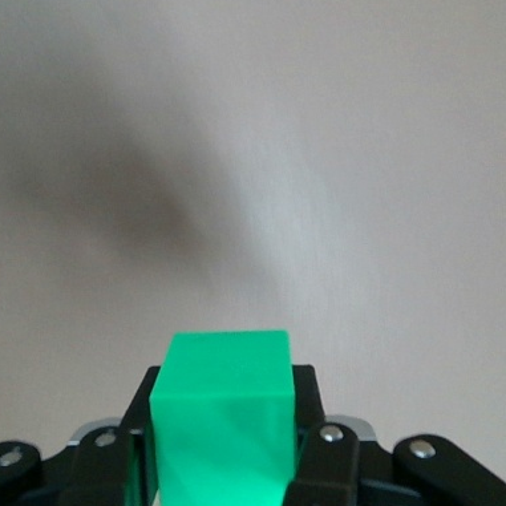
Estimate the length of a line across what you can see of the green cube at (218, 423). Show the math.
True size ≈ 3.3 cm
Opposite edges: (153, 425), (294, 421)
Size in pixels = √((294 − 153)² + (425 − 421)²) = 141 px
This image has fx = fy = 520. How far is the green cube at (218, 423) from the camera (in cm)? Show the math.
Depth = focal length × true size / size in pixels = 520 × 3.3 / 141 = 12.2 cm
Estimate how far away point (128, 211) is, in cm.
26.3
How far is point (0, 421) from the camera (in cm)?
26.5
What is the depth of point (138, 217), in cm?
26.4
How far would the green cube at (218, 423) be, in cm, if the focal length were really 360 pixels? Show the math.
Depth = focal length × true size / size in pixels = 360 × 3.3 / 141 = 8.4 cm
